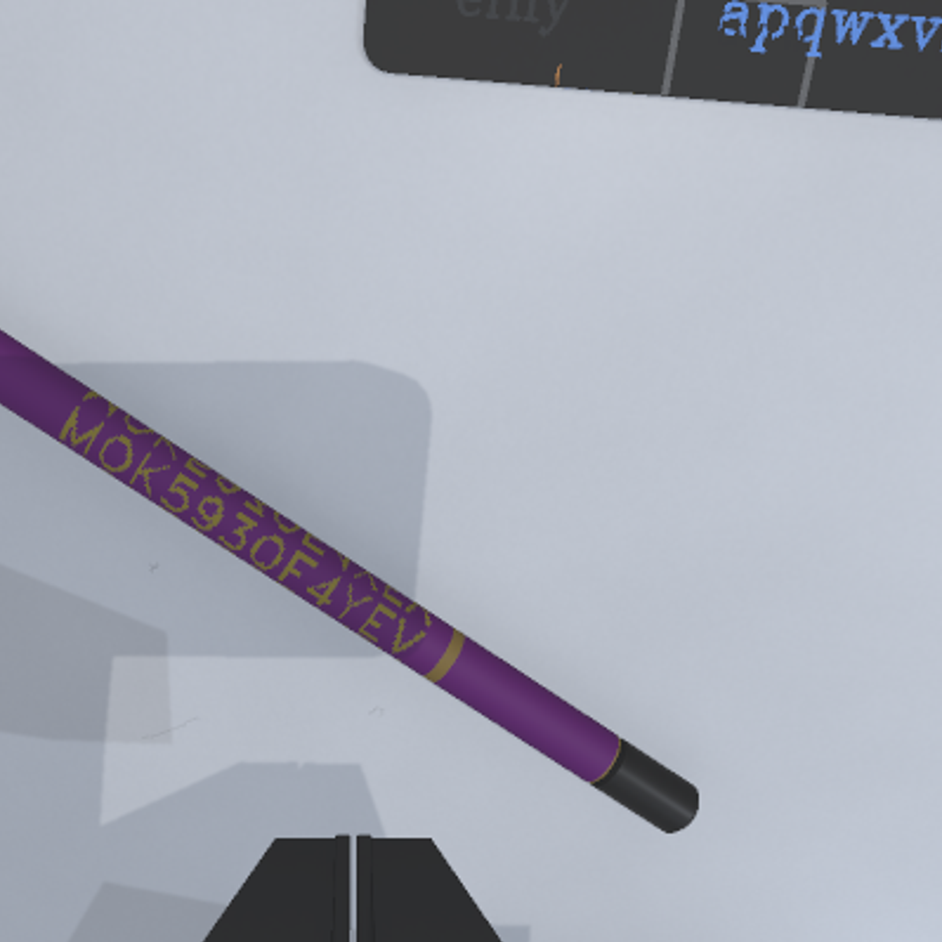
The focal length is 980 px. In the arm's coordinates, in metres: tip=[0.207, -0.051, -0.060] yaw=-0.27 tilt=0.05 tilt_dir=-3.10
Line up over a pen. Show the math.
Pen: pixel (218, 508)
Going straight down, the gripper lands at: (365, 743)
Offset right in the picture ≈ -0.018 m
Offset up in the picture ≈ 0.035 m
Picture right, in the arm's axes = (cos(yaw), sin(yaw)) = (cos(-0.27), sin(-0.27)) = (0.964, -0.267)
Picture up, in the arm's axes = (-sin(yaw), cos(yaw)) = (0.267, 0.964)
Move = offset right · picture right + offset up · picture up = -0.018 · (0.964, -0.267) + 0.035 · (0.267, 0.964) = (-0.008, 0.039) m
Target = tip + move = (0.207, -0.051) + (-0.008, 0.039) = (0.199, -0.012) m
Length of the move = √((-0.008)² + 0.039²) = 0.040 m
Lined up before the move (within 0.02 m)? 0.040 ≥ 0.02, so no
